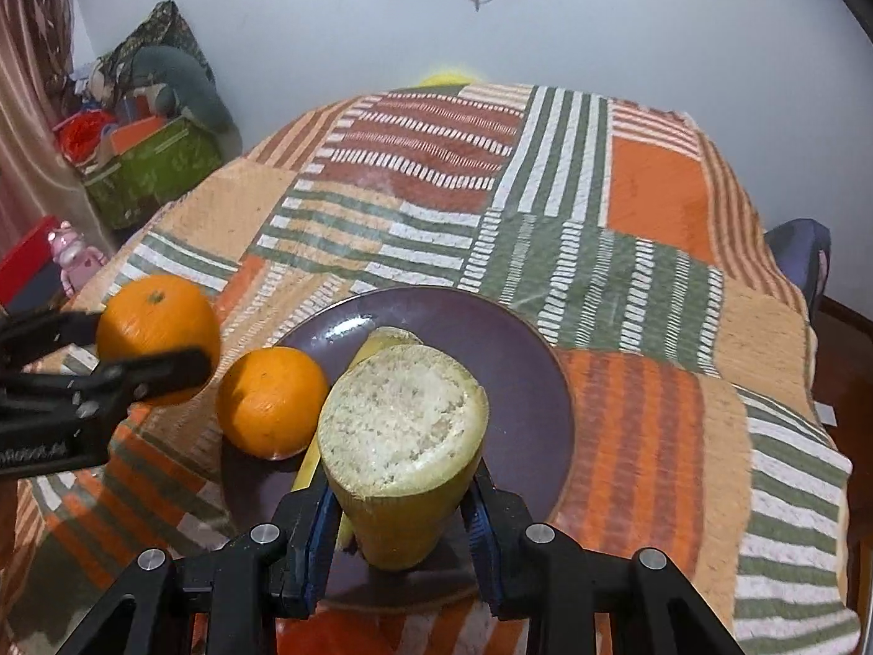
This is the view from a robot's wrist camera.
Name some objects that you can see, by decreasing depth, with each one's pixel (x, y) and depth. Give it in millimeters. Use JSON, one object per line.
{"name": "green storage box", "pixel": [156, 171], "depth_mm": 1041}
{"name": "dark purple plate", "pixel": [528, 441], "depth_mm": 173}

